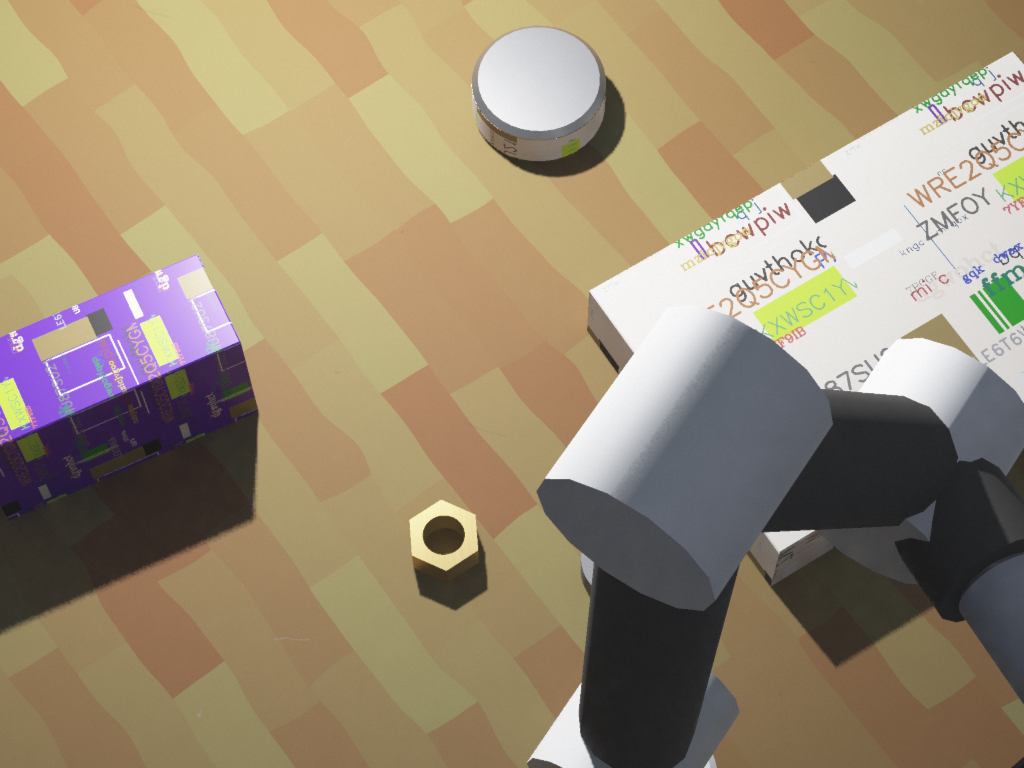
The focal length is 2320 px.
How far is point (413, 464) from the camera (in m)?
1.388
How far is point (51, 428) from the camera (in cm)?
130.0
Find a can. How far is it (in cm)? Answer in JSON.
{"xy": [538, 93], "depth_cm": 145.7}
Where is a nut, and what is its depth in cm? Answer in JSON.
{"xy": [437, 521], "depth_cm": 135.9}
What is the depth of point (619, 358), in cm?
139.2
